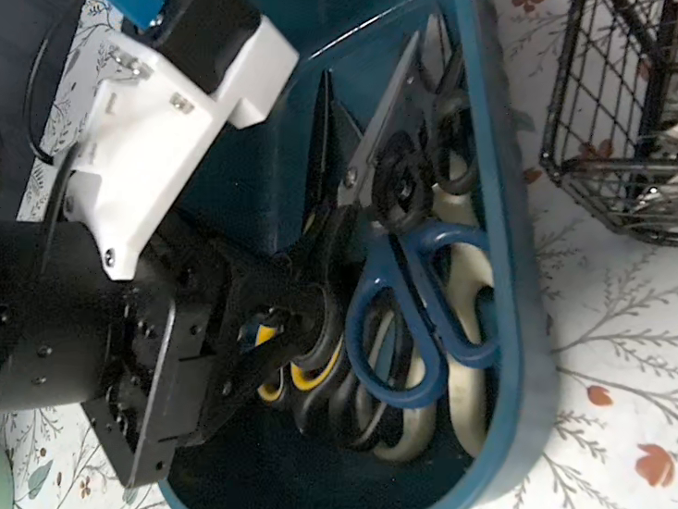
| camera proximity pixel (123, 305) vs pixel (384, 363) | pixel (123, 305) |
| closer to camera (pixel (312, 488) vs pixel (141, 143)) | pixel (141, 143) |
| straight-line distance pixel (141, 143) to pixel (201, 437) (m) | 0.093 |
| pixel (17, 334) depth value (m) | 0.162 |
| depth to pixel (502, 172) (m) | 0.197 |
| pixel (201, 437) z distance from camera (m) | 0.210 |
